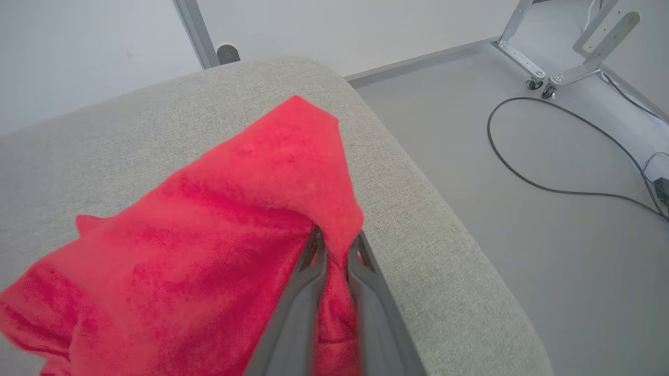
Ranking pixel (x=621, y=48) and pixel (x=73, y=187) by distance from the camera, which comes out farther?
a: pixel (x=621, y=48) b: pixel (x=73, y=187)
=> a
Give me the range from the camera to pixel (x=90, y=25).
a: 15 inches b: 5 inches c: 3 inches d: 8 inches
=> a
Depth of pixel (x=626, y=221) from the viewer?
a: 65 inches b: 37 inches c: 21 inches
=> c
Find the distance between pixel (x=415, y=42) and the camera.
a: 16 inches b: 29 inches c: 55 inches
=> b
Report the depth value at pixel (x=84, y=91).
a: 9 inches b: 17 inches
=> b
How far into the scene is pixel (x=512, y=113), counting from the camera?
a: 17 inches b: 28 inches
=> b
